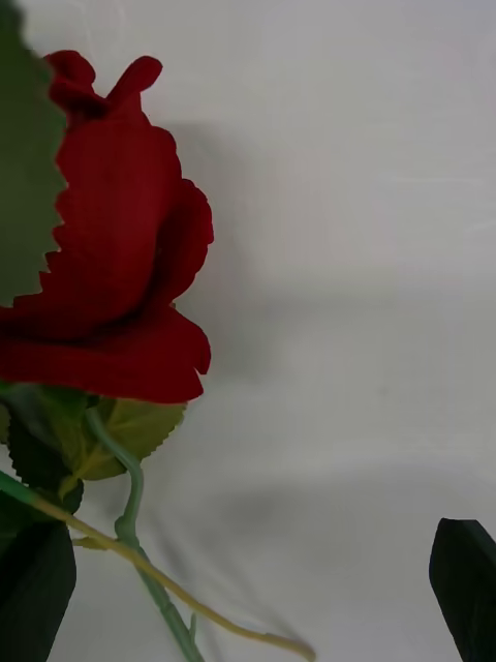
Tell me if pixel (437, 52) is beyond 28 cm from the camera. no
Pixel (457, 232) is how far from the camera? Close to 13.4 cm.
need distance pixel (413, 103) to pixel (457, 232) It comes to 4.3 cm.
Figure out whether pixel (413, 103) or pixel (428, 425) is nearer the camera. Pixel (413, 103) is closer to the camera.
